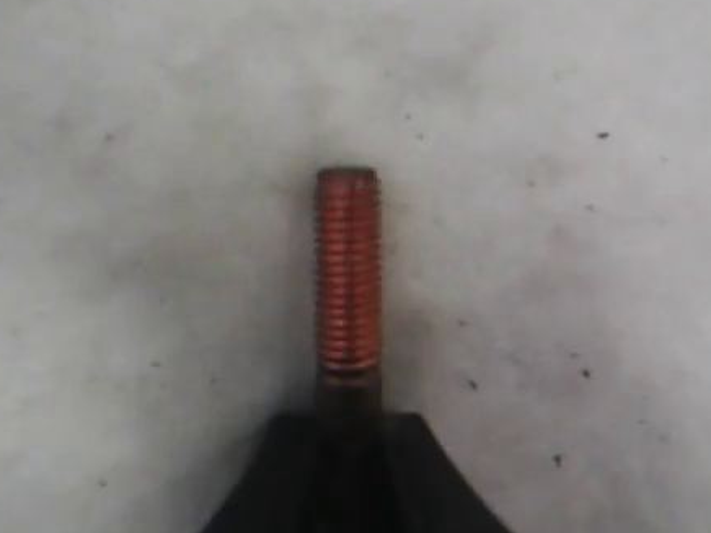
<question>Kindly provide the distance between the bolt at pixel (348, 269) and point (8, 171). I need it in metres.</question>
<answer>Somewhere around 0.044 metres.</answer>
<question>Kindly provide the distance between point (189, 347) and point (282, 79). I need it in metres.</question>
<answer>Somewhere around 0.039 metres.</answer>
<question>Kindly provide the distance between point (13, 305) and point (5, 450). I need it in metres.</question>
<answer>Somewhere around 0.020 metres.</answer>
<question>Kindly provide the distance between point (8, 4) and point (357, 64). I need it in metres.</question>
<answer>Somewhere around 0.043 metres.</answer>
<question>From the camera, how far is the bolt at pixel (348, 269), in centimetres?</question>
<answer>Approximately 10.6 centimetres.</answer>
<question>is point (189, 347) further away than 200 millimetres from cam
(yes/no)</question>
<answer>no</answer>
